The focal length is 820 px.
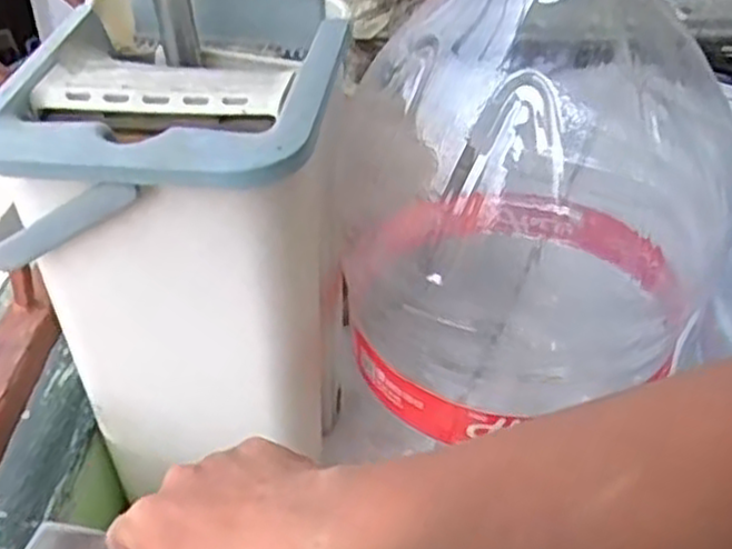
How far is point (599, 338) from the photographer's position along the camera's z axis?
2.260ft

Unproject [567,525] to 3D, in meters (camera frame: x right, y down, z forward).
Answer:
(0.074, 0.092, 0.304)

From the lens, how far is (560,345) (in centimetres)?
70.1

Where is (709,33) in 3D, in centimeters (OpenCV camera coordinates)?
(31.8, -22.4, 76.0)

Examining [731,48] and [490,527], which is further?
[731,48]

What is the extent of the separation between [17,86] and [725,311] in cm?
42.8

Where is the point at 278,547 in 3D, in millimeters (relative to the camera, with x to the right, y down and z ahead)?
(-34, 105, 319)

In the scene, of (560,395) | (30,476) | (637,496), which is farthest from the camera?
(560,395)

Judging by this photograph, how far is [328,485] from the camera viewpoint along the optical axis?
329 mm

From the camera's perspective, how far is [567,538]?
1.004ft

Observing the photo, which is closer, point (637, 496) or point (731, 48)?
point (637, 496)

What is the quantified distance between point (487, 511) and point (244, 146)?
19.1cm

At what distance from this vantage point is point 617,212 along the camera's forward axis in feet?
2.005

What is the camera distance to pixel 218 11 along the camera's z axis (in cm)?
52.7

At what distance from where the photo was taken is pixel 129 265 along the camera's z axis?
0.441 m

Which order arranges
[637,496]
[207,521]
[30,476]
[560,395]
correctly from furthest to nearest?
[560,395] → [30,476] → [207,521] → [637,496]

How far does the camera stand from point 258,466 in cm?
35.3

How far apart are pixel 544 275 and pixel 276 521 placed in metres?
0.402

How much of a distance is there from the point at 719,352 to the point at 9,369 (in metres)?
0.441

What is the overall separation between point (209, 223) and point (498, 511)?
0.666ft

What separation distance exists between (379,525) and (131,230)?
0.683ft

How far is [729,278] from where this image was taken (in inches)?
19.63

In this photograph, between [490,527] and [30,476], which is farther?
[30,476]
